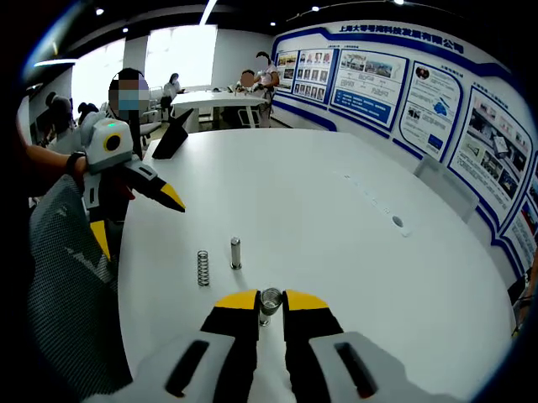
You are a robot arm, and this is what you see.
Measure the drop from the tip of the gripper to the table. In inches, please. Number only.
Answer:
4.0
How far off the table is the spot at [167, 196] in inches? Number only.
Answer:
3.2
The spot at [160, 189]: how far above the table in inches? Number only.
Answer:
3.5
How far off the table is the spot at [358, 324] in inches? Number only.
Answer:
0.0
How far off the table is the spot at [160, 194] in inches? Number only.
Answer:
3.3
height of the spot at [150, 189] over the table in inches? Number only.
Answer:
3.5
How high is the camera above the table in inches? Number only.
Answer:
9.0
